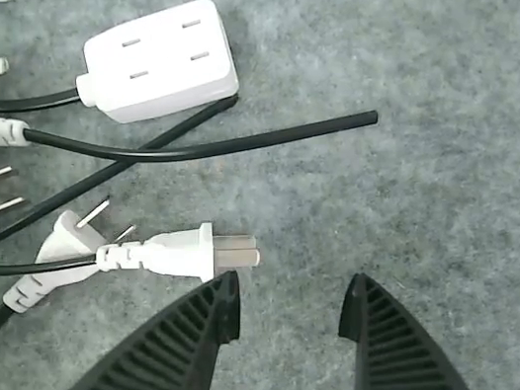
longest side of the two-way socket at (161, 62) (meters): 0.058
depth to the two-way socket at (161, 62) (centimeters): 15.3
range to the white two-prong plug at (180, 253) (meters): 0.149
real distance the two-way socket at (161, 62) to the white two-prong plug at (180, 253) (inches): 2.6
